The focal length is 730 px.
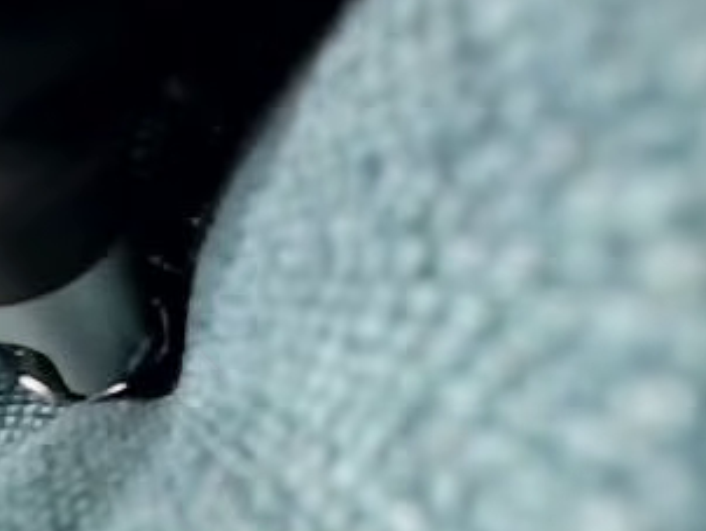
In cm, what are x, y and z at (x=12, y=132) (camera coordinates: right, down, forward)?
(-3.4, -1.3, 6.9)

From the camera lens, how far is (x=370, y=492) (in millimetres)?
75

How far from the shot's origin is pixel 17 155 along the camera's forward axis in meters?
0.07

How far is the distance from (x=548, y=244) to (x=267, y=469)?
0.04m

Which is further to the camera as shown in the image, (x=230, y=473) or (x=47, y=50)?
(x=230, y=473)

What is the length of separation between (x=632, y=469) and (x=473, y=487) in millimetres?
13

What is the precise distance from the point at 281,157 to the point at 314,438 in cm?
3.0

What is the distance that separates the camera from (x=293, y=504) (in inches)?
3.13

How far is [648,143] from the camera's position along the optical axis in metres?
0.07

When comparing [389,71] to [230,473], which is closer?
[389,71]

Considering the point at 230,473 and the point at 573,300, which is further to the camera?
the point at 230,473

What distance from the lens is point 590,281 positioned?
6.6 cm

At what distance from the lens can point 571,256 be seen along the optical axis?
66 millimetres

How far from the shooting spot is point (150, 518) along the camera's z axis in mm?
89

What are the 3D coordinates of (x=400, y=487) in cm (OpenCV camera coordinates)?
(0.4, 2.1, 7.3)

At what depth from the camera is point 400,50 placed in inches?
2.56

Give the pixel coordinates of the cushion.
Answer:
[564, 359]
